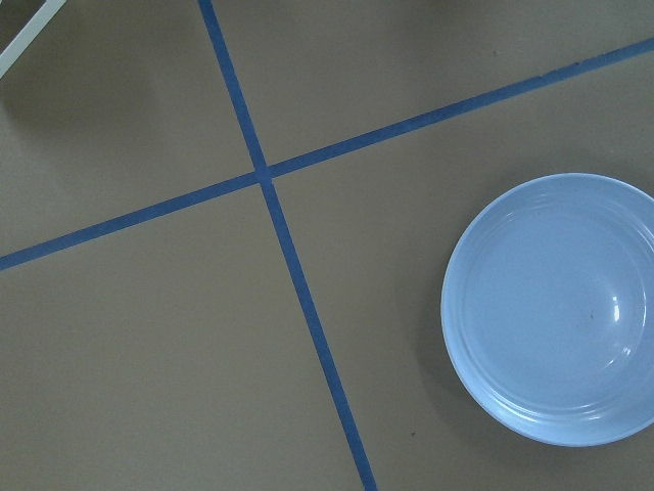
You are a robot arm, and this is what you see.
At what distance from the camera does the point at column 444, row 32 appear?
Depth: 37.2 cm.
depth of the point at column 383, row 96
It's 37.1 cm away.
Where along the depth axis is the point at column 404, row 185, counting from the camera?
I'd estimate 36.9 cm.
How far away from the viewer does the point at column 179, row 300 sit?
The depth is 36.5 cm.
